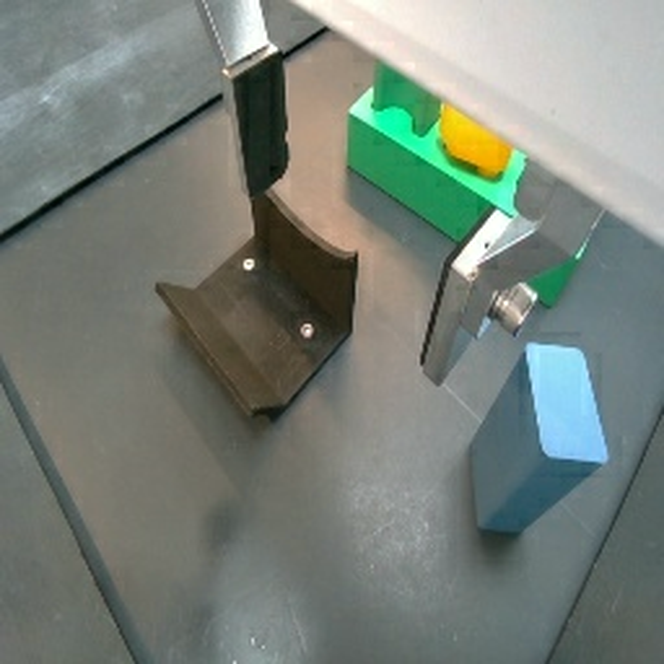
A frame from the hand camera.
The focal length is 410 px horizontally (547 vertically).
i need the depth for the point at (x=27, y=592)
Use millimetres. 227 millimetres
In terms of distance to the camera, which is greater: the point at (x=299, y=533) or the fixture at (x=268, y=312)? The fixture at (x=268, y=312)
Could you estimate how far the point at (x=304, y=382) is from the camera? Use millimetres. 317 millimetres
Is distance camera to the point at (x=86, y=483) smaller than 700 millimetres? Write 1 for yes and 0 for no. 1
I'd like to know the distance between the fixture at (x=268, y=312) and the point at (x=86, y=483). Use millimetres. 164 millimetres
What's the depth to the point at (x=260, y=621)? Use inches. 9.9 inches
